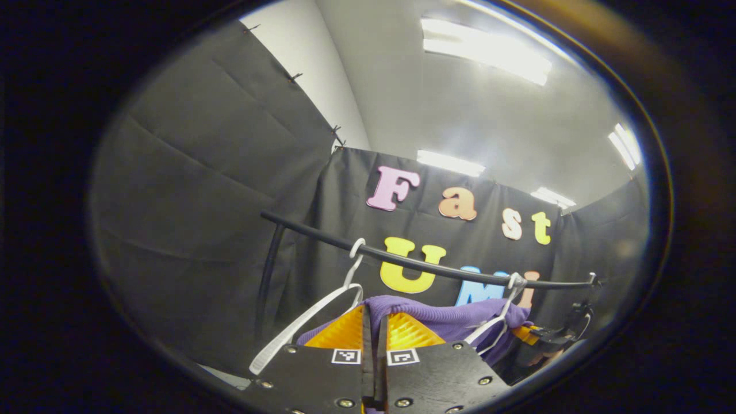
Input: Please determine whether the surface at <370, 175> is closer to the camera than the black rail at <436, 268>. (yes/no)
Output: No.
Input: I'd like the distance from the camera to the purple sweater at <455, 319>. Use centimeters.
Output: 12.9
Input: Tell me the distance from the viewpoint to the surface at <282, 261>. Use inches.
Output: 33.6
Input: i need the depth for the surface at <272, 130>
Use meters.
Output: 0.761
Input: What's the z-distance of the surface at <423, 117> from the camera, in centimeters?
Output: 215.5
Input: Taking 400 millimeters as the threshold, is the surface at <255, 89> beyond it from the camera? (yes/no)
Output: Yes.
